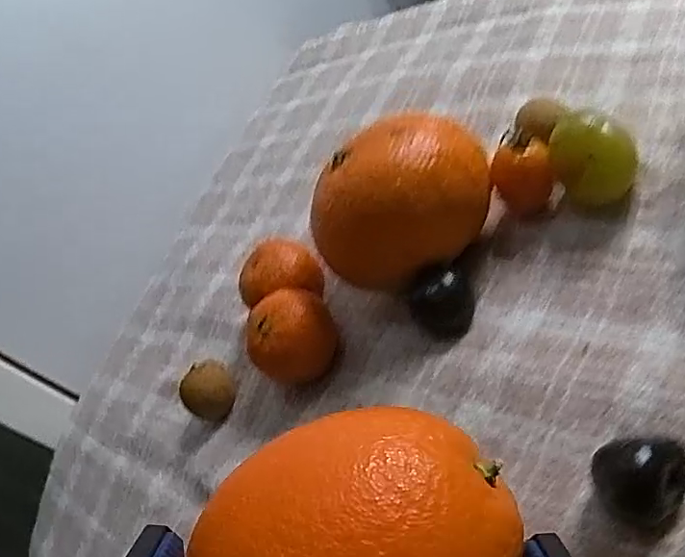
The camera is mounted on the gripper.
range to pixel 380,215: 0.204 m
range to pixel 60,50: 0.368 m
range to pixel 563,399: 0.173 m
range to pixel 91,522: 0.292 m
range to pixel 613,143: 0.189 m
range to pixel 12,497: 0.401 m
